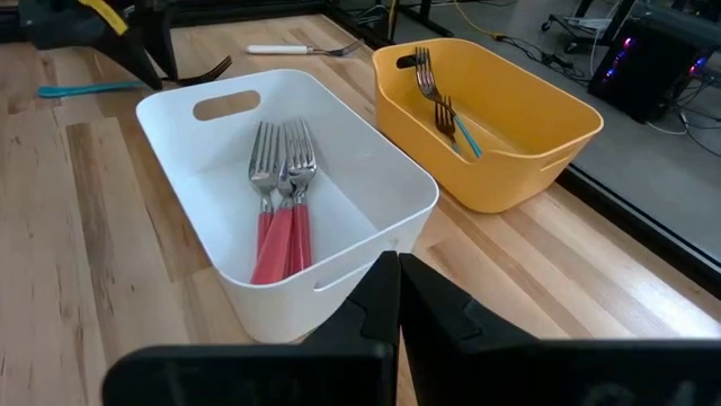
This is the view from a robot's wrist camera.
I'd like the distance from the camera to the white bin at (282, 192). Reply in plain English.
The z-distance from the camera to the white bin at (282, 192) is 314 mm.

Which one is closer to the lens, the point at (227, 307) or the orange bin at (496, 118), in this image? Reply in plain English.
In the depth comparison of the point at (227, 307) and the orange bin at (496, 118), the closer one is the point at (227, 307).

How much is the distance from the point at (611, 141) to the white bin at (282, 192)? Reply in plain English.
In the real scene, the point at (611, 141) and the white bin at (282, 192) are separated by 2436 mm, point to point.

